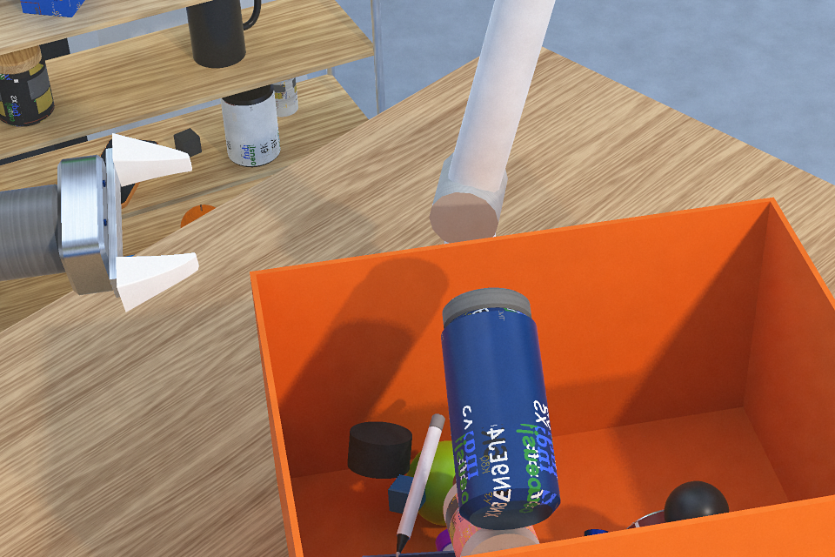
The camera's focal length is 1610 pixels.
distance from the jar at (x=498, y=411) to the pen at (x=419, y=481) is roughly 0.18 m
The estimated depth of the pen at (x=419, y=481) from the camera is 1.19 m.
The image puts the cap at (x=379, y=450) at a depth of 1.22 m.
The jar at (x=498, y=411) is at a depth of 1.04 m.
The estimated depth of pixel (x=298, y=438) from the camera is 1.28 m.
